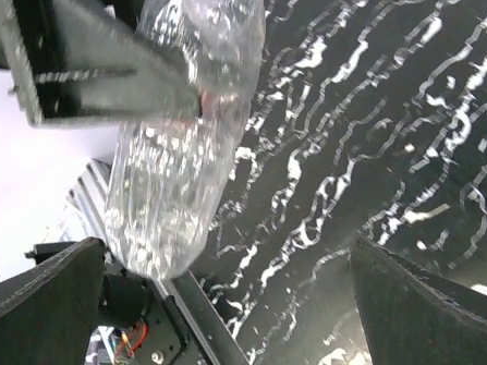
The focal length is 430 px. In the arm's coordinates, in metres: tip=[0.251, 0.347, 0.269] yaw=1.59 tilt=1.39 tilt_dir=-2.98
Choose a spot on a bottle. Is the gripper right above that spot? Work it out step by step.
Bottle: at (203, 13)
Going straight down, the gripper lands at: (443, 335)
Gap right in the picture ≈ 0.002 m
Gap up in the picture ≈ 0.101 m
Picture right, in the arm's axes = (cos(yaw), sin(yaw)) = (cos(1.59), sin(1.59)) = (-0.019, 1.000)
Picture up, in the arm's axes = (-sin(yaw), cos(yaw)) = (-1.000, -0.019)
Move = gap right × picture right + gap up × picture up = 0.002 × (-0.019, 1.000) + 0.101 × (-1.000, -0.019) = (-0.101, 0.000) m
New position = tip + move = (0.251, 0.347) + (-0.101, 0.000) = (0.150, 0.347) m
Length of the move = √((-0.101)² + 0.000²) = 0.101 m
Lined up (within 0.02 m)? 0.101 ≥ 0.02, so no
